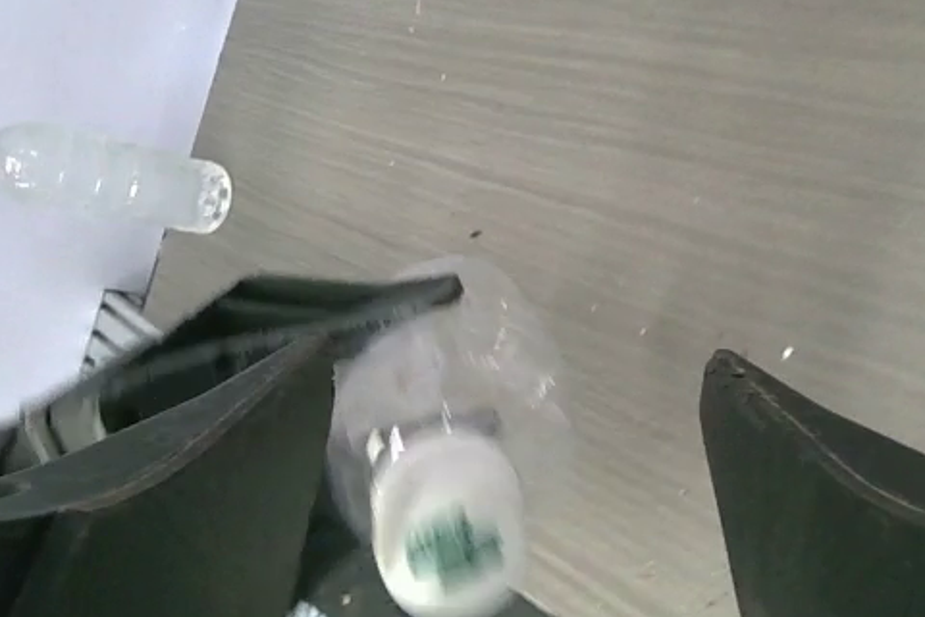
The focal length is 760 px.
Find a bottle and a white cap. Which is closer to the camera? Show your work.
Bottle: pixel (76, 168), depth ≈ 55.5 cm
White cap: pixel (449, 542), depth ≈ 15.2 cm
Compare the depths: 15.2 < 55.5
Closer to the camera: white cap
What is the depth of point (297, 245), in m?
0.601
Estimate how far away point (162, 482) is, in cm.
8.2
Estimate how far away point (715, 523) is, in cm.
38.5
